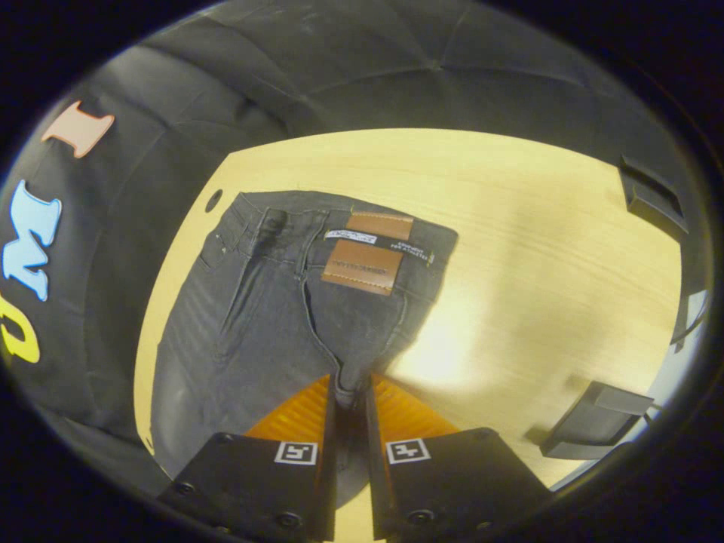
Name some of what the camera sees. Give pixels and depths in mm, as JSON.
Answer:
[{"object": "jeans", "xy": [288, 309], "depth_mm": 177}, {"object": "table", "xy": [529, 226], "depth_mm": 132}]

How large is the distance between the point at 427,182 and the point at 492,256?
8.7cm

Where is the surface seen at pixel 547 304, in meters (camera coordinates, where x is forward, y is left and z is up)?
(0.111, -0.111, -0.021)

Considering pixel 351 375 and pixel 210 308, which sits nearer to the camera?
pixel 351 375

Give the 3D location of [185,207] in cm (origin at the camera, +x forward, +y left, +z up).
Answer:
(54.0, 51.1, 21.7)

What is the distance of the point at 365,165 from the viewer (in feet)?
0.716

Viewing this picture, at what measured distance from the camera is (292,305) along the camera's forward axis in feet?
0.582

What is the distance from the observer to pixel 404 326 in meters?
0.140

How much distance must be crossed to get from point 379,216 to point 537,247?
0.381ft

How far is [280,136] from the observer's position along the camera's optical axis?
0.634m

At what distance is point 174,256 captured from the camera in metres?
0.398

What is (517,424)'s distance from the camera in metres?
0.090

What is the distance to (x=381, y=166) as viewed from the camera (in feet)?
0.684

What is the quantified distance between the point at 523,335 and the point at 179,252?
1.812 feet

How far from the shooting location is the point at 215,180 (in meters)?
0.436

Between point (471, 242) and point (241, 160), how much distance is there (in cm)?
46.6

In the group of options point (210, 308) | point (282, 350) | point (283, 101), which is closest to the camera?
point (282, 350)

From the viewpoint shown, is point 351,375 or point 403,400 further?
point 351,375
